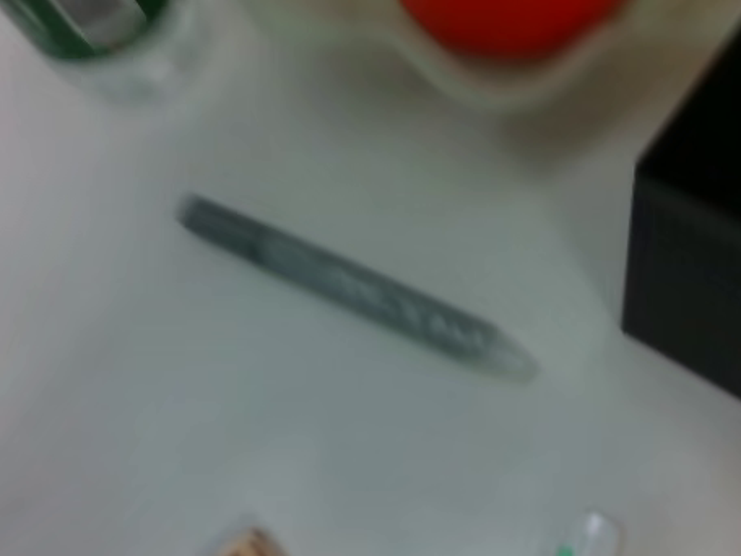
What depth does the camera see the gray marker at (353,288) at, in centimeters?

30.5

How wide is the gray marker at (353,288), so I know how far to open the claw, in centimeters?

1.4

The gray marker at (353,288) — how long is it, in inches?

5.1

